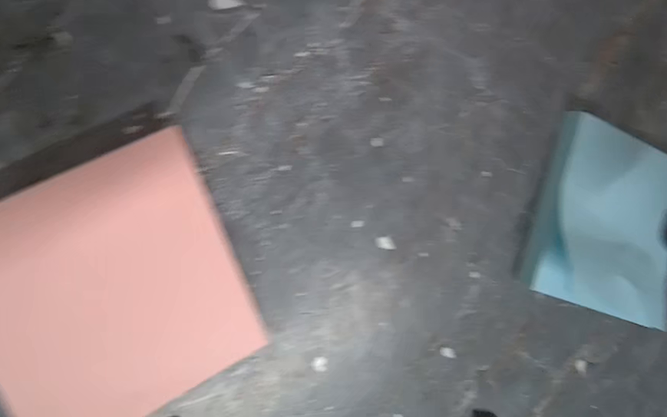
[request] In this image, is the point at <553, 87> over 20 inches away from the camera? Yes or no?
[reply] no
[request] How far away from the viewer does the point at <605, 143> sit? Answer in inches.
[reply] 9.0
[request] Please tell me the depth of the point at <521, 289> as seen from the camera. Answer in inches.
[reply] 9.3
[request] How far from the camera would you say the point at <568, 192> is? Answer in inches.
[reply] 8.8
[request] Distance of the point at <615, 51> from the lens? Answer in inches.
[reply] 9.3
